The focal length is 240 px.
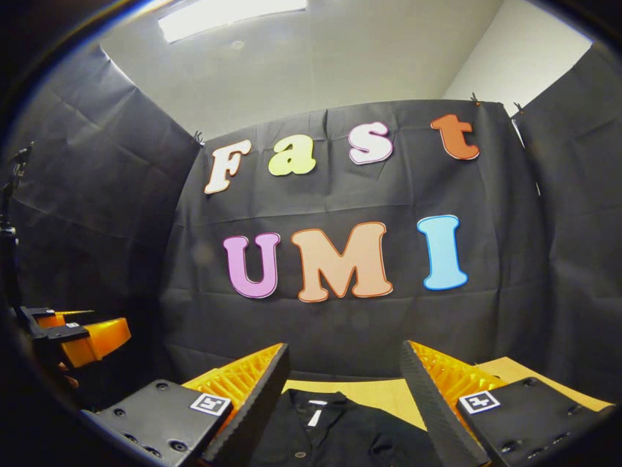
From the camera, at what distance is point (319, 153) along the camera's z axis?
1027 mm

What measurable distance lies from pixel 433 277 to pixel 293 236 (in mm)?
550

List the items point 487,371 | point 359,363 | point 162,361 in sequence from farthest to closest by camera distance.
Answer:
point 162,361 → point 359,363 → point 487,371

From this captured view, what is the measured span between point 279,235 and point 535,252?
1.023 meters

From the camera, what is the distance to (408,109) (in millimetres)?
963

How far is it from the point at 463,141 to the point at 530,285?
2.403ft

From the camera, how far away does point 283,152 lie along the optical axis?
43.00 inches

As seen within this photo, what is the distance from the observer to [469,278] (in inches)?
26.87

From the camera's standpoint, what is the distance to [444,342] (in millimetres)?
644

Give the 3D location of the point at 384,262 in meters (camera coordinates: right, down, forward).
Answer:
(0.254, 0.111, 0.803)

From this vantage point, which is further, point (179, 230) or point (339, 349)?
point (179, 230)

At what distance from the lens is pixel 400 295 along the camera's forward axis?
753 millimetres

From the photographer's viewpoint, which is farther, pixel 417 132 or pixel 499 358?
pixel 417 132

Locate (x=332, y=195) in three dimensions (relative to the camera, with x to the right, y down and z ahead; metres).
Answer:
(0.082, -0.171, 0.942)

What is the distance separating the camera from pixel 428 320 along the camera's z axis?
27.24 inches

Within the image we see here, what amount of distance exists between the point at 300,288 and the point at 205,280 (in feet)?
1.543

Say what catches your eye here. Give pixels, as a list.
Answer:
- black garment (331, 446)

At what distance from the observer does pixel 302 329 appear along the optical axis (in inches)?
32.58
